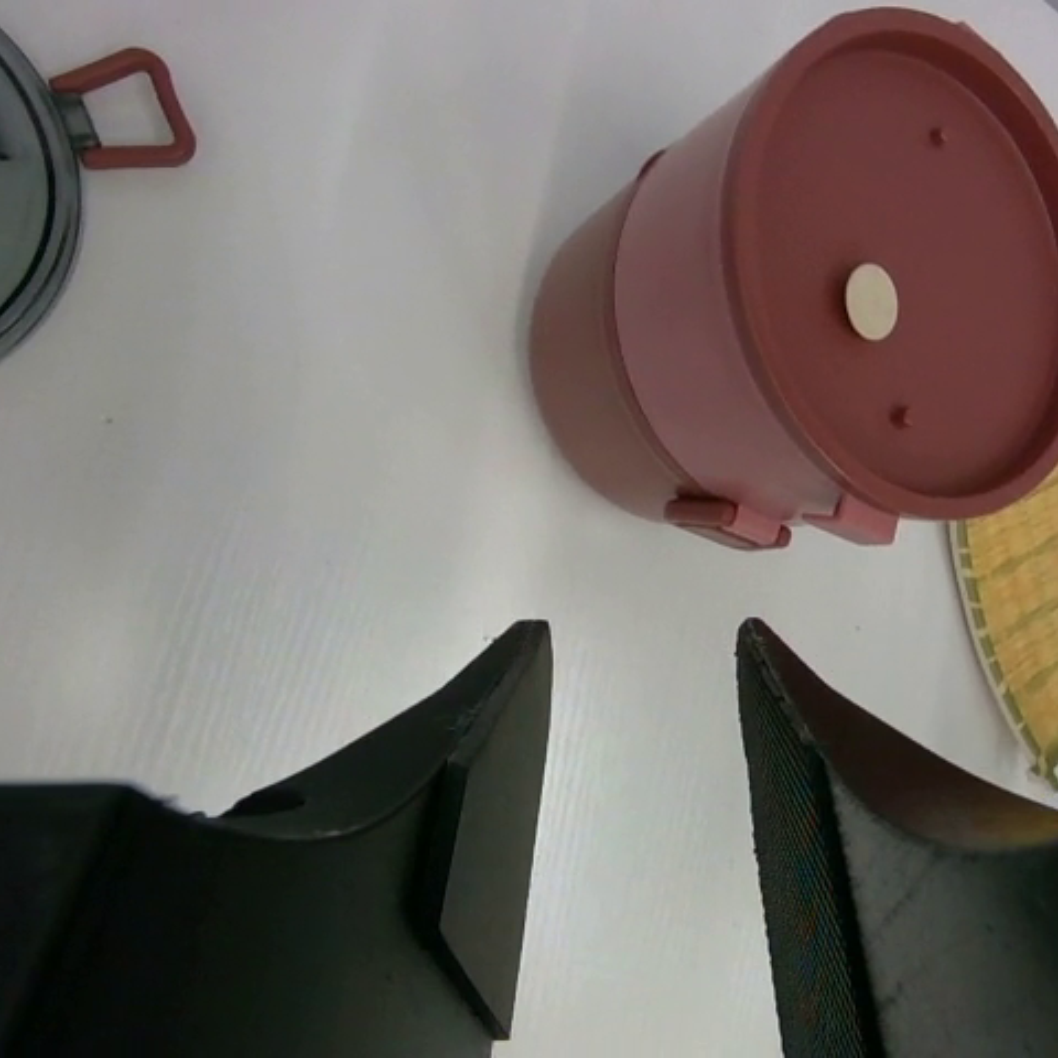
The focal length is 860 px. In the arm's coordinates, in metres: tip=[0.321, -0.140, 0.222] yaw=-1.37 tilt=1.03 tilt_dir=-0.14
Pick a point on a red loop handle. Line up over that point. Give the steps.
Red loop handle: pixel (133, 60)
Going straight down, the gripper lands at: (382, 613)
Error right in the picture: about -0.091 m
Error up in the picture: about 0.187 m
Picture right, in the arm's axes = (cos(yaw), sin(yaw)) = (cos(-1.37), sin(-1.37)) = (0.199, -0.980)
Picture up, in the arm's axes = (-sin(yaw), cos(yaw)) = (0.980, 0.199)
Move = error right * picture right + error up * picture up = -0.091 * (0.199, -0.980) + 0.187 * (0.980, 0.199) = (0.165, 0.126) m
Goal = tip + move = (0.321, -0.140) + (0.165, 0.126) = (0.486, -0.014) m
Distance to move = sqrt(0.165^2 + 0.126^2) = 0.208 m
Lined up before the move (within 0.02 m)? 0.208 >= 0.02, so no
